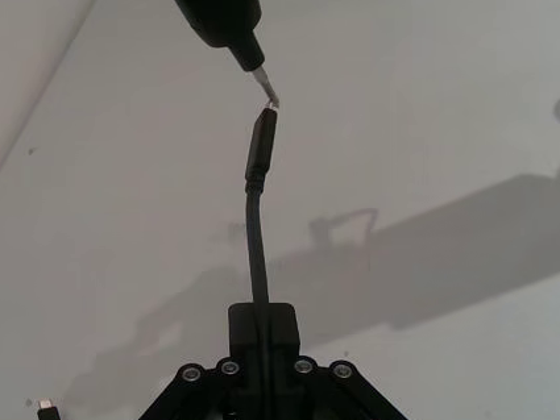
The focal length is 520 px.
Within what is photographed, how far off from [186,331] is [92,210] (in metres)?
0.15

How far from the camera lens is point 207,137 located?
1.406ft

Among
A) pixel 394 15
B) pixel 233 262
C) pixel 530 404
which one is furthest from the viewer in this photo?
pixel 394 15

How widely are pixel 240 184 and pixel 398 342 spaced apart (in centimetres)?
16.8

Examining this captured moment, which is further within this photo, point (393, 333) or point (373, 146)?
point (373, 146)

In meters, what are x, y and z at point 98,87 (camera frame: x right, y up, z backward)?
(-0.186, 0.125, -0.527)

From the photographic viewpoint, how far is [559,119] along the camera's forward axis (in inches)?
14.28

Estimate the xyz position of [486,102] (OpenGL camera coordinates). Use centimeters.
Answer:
(14.7, 7.7, -38.9)

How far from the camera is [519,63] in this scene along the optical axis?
0.41m

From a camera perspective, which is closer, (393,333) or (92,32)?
(393,333)

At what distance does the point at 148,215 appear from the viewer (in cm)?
37.8

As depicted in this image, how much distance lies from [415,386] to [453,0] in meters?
0.38

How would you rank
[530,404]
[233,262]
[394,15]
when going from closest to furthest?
[530,404] < [233,262] < [394,15]

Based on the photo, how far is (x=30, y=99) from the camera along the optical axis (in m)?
0.56

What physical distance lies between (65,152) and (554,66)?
40.2 cm

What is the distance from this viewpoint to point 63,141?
47.5cm

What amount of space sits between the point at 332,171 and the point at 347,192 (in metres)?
0.02

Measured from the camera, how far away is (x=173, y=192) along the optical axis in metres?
0.39

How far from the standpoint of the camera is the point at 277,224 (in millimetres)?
345

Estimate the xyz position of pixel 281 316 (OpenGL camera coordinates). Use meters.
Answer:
(0.000, -0.033, -0.159)

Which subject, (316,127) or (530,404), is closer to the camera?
(530,404)

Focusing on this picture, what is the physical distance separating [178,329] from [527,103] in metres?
0.28

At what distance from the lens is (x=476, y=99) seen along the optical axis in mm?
393
